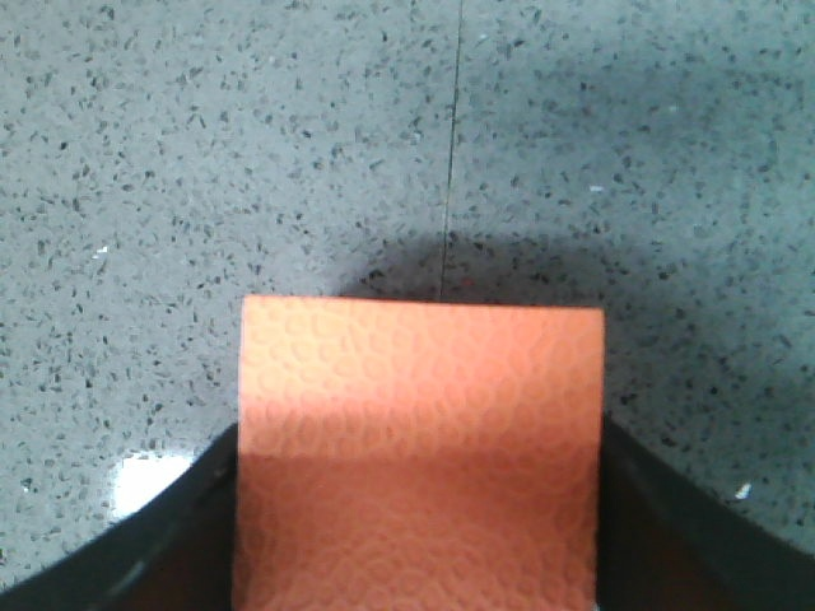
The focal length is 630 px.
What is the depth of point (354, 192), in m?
0.170
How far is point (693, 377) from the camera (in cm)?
16.1
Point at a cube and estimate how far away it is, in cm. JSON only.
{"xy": [420, 421], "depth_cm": 10.2}
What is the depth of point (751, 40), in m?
0.165
